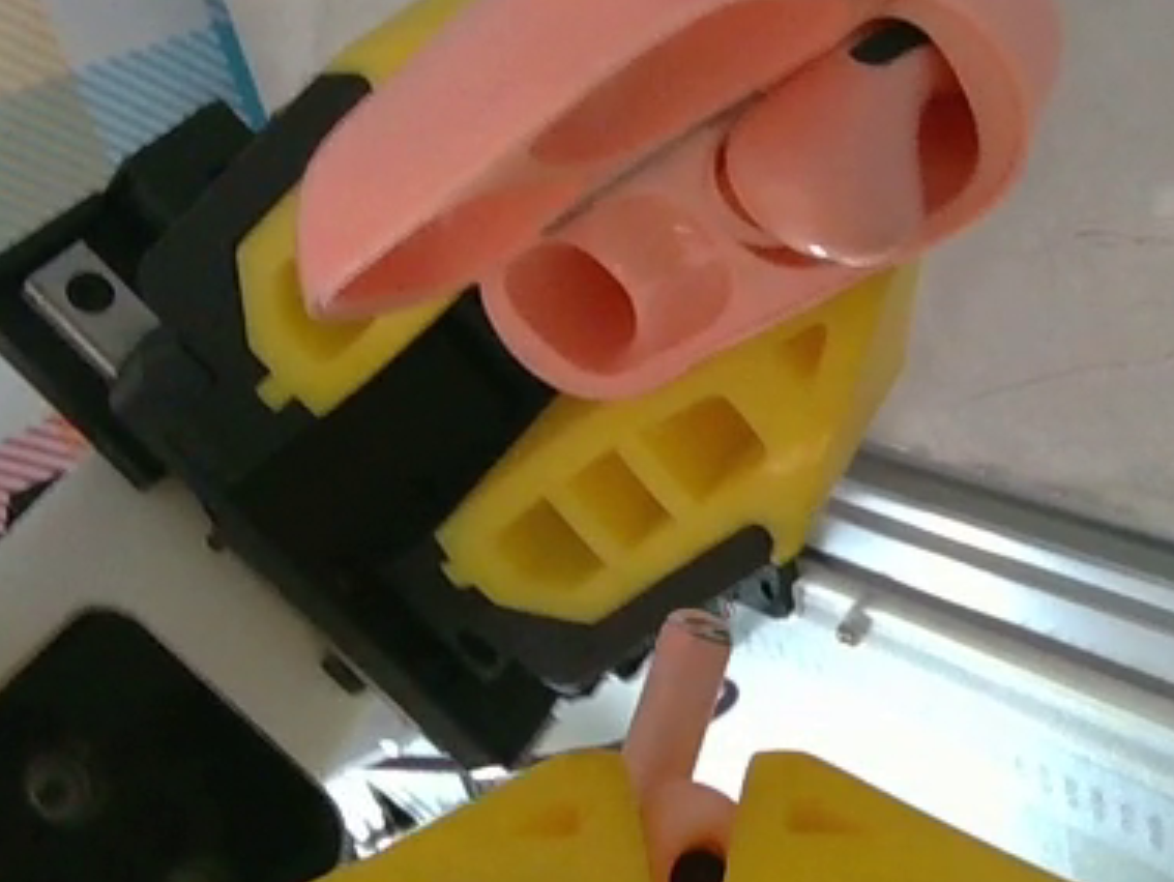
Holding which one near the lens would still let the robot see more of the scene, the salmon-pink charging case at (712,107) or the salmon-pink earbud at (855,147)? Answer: the salmon-pink earbud
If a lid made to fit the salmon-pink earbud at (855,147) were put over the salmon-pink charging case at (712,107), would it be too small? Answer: yes
